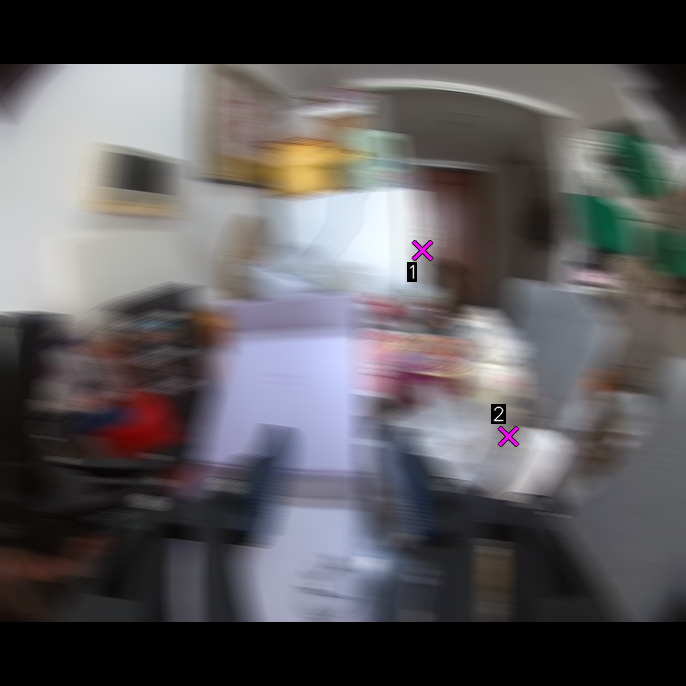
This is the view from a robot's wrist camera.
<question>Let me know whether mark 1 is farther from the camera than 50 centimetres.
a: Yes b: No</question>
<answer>a</answer>
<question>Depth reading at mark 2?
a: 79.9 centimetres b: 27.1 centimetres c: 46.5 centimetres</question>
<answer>b</answer>
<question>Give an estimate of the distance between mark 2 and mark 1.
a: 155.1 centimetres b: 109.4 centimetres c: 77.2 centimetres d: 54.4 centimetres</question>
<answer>c</answer>
